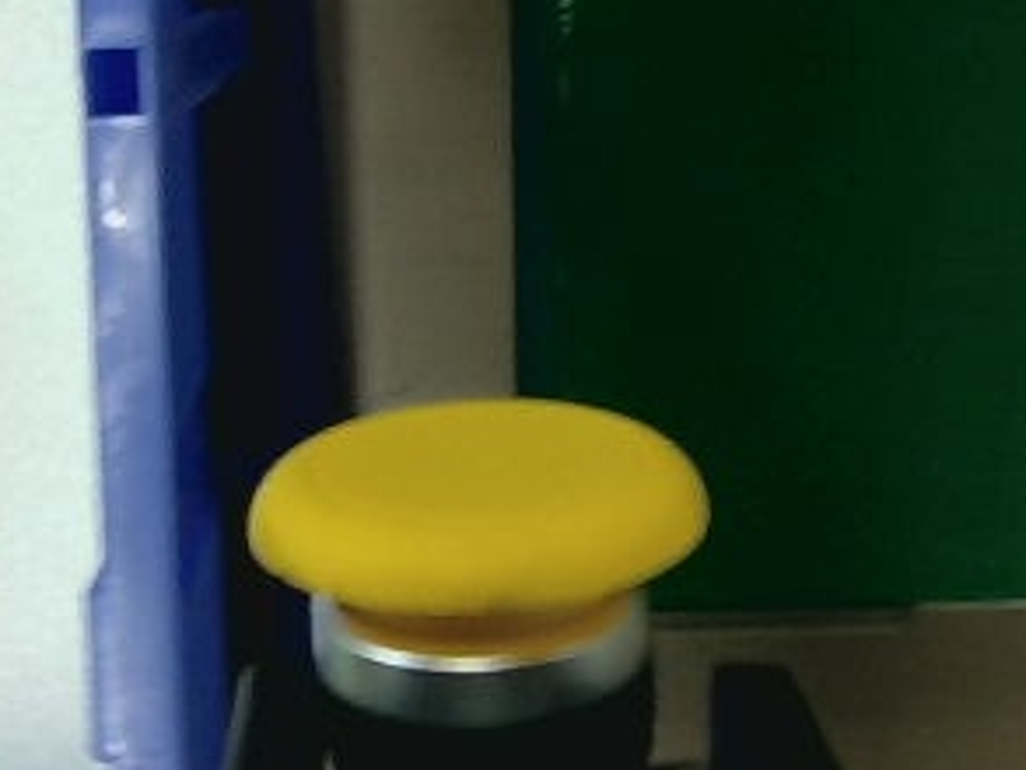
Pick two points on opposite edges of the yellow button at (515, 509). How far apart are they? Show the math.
Physical span ≈ 4.1 cm
Endpoints: (253, 509), (705, 509)
Span in pixels = 705 - 253 = 452 px
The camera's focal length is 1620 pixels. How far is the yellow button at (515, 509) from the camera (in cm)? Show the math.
Depth = focal length × physical span / span in pixels = 1620 × 4.1 / 452 = 14.7 cm
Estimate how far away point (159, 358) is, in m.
0.253
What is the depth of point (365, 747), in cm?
13.7
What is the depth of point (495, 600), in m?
0.134
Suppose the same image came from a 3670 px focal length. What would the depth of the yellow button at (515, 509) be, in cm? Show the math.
Depth = focal length × physical span / span in pixels = 3670 × 4.1 / 452 = 33.3 cm
